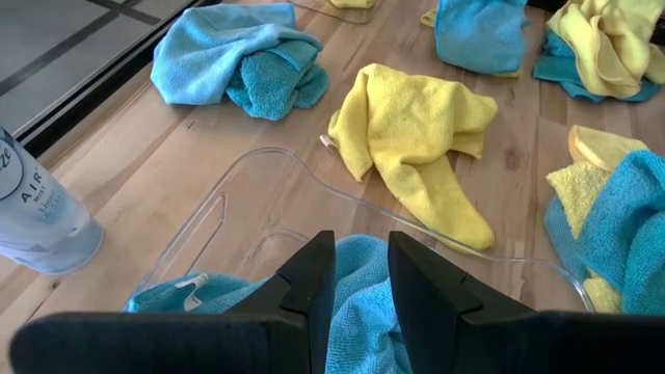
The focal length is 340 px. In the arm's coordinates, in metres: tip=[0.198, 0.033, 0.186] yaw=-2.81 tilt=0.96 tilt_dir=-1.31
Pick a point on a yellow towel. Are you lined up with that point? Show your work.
Yellow towel: at (407, 117)
Going straight down, the gripper lands at: (324, 353)
Gap right in the image ≈ 0.088 m
Gap up in the image ≈ 0.238 m
Image right, in the arm's axes = (cos(yaw), sin(yaw)) = (cos(-2.81), sin(-2.81)) = (-0.946, -0.326)
Image up, in the arm's axes = (-sin(yaw), cos(yaw)) = (0.326, -0.946)
Move = gap right × image right + gap up × image up = 0.088 × (-0.946, -0.326) + 0.238 × (0.326, -0.946) = (-0.006, -0.254) m
New position = tip + move = (0.198, 0.033) + (-0.006, -0.254) = (0.192, -0.221) m
Length of the move = √((-0.006)² + (-0.254)²) = 0.254 m
Lined up (within 0.02 m)? 0.254 ≥ 0.02, so no
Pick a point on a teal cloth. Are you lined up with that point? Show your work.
Teal cloth: at (366, 343)
Going straight down, the gripper lands at: (324, 353)
Gap right in the image ≈ 0.026 m
Gap up in the image ≈ -0.001 m
Image right, in the arm's axes = (cos(yaw), sin(yaw)) = (cos(-2.81), sin(-2.81)) = (-0.946, -0.326)
Image up, in the arm's axes = (-sin(yaw), cos(yaw)) = (0.326, -0.946)
Move = gap right × image right + gap up × image up = 0.026 × (-0.946, -0.326) + (-0.001) × (0.326, -0.946) = (-0.025, -0.008) m
New position = tip + move = (0.198, 0.033) + (-0.025, -0.008) = (0.173, 0.025) m
Length of the move = √((-0.025)² + (-0.008)²) = 0.026 m
Lined up (within 0.02 m)? 0.026 ≥ 0.02, so no
